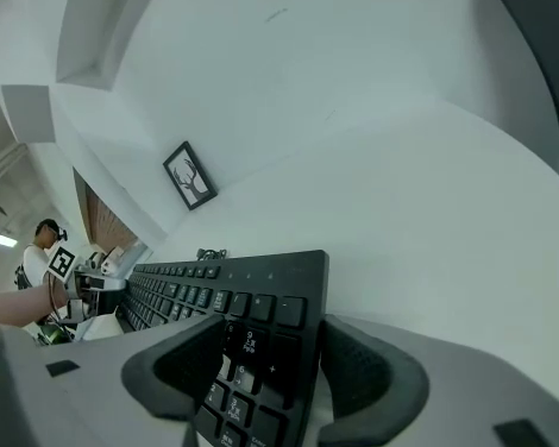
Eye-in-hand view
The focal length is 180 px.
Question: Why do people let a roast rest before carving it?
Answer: Resting lets the juices settle back into the meat, so less runs out when it's cut.

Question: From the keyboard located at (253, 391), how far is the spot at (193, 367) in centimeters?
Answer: Approx. 4.3 centimeters

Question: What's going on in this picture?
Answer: A dark gripper is positioned around the end of a black keyboard on a white surface, with a person and another gripper device visible off to the left.

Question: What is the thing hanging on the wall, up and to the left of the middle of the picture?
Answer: A framed picture of a deer

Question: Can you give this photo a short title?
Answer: Gripper Reaching for a Keyboard

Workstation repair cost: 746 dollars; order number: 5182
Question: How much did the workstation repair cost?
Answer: The workstation repair cost 746 dollars.

